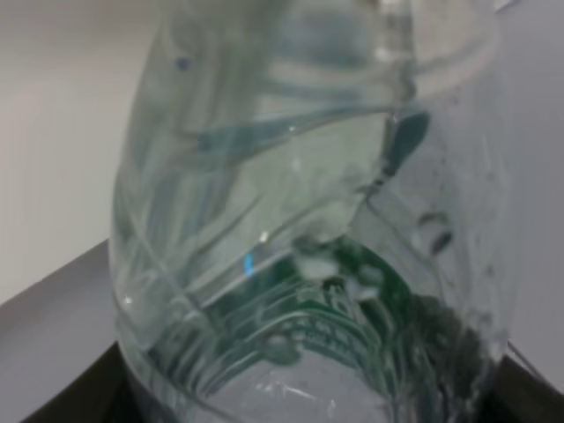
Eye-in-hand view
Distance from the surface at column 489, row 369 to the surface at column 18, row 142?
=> 20.9cm
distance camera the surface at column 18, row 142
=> 23.3cm
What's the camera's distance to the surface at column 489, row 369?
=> 10.4cm
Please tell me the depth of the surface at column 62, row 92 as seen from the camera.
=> 23.2cm
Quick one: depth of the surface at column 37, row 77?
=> 21.8cm
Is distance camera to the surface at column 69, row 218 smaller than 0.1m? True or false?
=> False
